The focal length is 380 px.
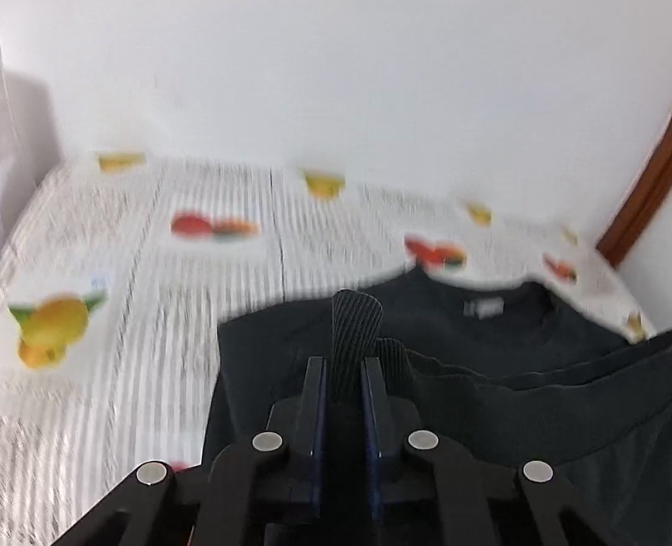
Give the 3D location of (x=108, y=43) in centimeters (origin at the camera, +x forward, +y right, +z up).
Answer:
(28.4, -23.7, 23.7)

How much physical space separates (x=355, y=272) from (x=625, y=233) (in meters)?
0.646

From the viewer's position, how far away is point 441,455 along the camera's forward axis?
0.069m

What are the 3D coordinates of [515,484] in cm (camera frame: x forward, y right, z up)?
(6.3, 3.7, -4.4)

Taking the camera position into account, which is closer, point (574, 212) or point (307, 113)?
point (307, 113)

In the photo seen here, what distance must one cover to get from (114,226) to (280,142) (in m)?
0.214

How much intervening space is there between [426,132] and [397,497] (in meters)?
0.447

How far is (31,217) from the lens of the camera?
0.264 metres

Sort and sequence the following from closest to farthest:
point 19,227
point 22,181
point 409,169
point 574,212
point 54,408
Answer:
point 54,408 < point 19,227 < point 22,181 < point 409,169 < point 574,212

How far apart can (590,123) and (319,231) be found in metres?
0.456

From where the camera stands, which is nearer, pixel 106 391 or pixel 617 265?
pixel 106 391

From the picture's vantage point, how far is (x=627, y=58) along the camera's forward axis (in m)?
0.364

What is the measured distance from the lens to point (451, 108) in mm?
418

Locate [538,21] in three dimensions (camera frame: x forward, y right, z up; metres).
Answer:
(0.330, 0.244, 0.305)

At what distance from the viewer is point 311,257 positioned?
33.7cm

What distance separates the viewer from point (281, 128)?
40.6 centimetres

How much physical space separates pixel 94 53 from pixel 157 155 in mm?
146

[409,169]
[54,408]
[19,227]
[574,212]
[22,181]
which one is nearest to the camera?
[54,408]

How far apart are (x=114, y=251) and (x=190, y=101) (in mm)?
192

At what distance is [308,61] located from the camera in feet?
1.156

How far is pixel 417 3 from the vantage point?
1.036ft

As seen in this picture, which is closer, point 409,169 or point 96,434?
point 96,434

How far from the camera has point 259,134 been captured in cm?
40.6
